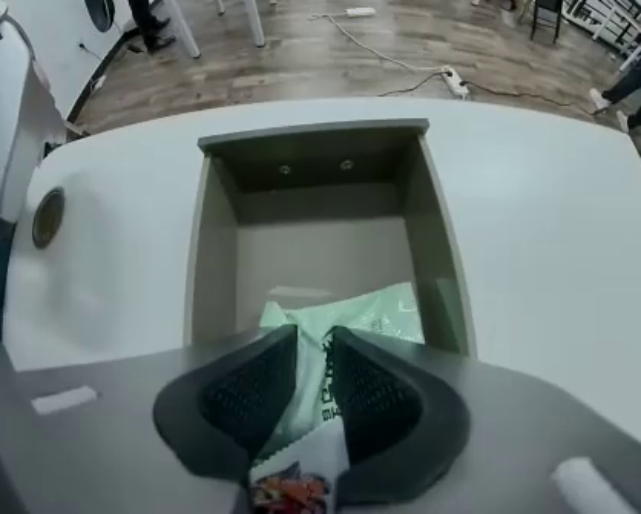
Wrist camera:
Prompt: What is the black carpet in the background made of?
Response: There's no black carpet; the floor looks like brownish wood.

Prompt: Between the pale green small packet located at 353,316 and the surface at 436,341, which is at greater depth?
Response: the pale green small packet located at 353,316

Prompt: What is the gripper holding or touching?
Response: A pale green packet with dark print

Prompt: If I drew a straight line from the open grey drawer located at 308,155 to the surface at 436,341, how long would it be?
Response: 111 mm

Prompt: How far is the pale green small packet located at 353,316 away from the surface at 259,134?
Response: 104 mm

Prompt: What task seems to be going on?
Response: The gripper seems to be putting a packet into an open drawer or taking it out.

